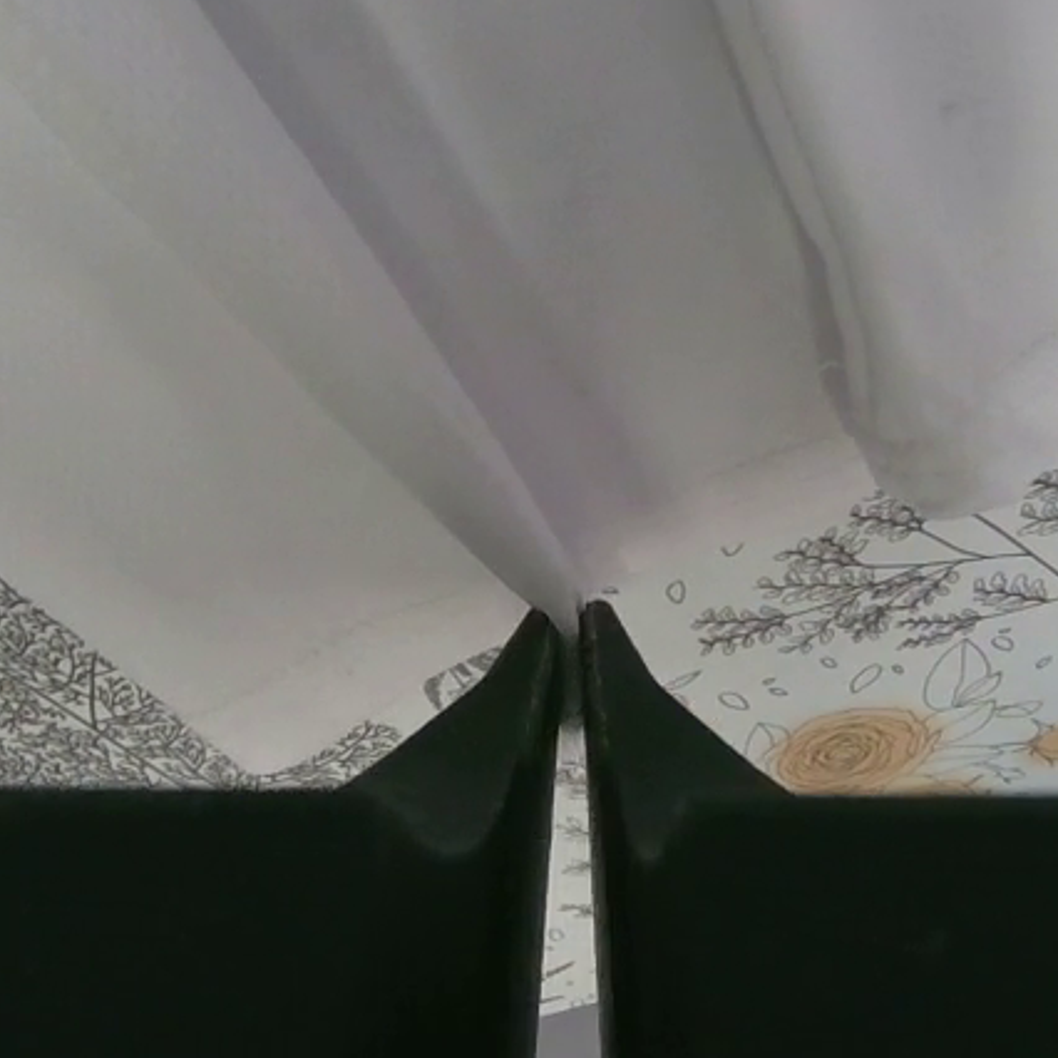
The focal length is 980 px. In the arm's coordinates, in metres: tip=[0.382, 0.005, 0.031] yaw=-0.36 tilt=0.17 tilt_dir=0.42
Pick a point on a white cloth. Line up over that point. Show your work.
White cloth: at (304, 264)
Where the gripper would land: (557, 538)
Offset right in the image: about -0.030 m
Offset up in the image: about 0.053 m
Image right, in the arm's axes = (cos(yaw), sin(yaw)) = (cos(-0.36), sin(-0.36)) = (0.936, -0.352)
Image up, in the arm's axes = (-sin(yaw), cos(yaw)) = (0.352, 0.936)
Move = offset right * image right + offset up * image up = -0.030 * (0.936, -0.352) + 0.053 * (0.352, 0.936) = (-0.009, 0.060) m
Goal = tip + move = (0.382, 0.005) + (-0.009, 0.060) = (0.373, 0.065) m
Length of the move = sqrt((-0.009)^2 + 0.060^2) = 0.061 m
Lined up already (within 0.02 m)? 0.061 >= 0.02, so no
